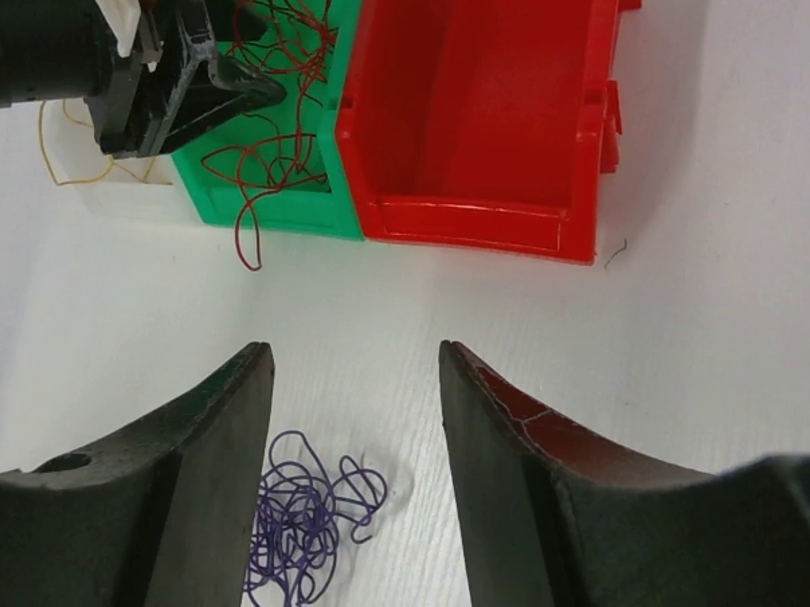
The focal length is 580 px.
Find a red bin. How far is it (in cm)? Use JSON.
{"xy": [481, 120], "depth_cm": 32.8}
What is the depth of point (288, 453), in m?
0.353
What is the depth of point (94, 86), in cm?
22.7
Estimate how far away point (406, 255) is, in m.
0.338
